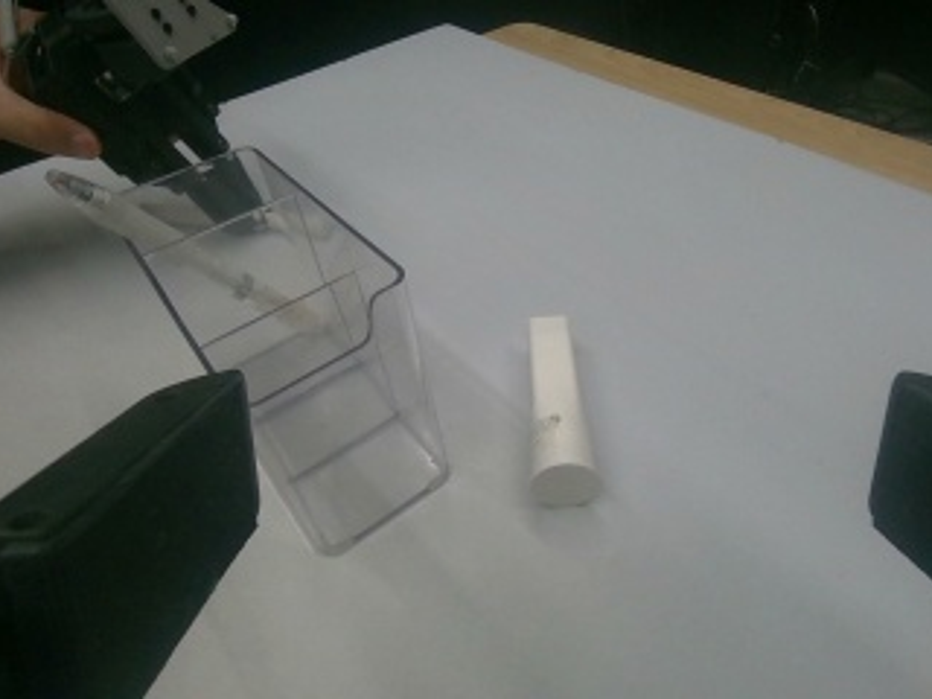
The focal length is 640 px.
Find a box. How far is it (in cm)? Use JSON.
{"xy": [321, 371], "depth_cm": 18.2}
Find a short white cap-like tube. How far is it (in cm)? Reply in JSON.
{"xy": [566, 484], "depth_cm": 23.4}
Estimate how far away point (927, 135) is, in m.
1.752
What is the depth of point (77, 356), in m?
0.328
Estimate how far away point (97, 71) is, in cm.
31.6
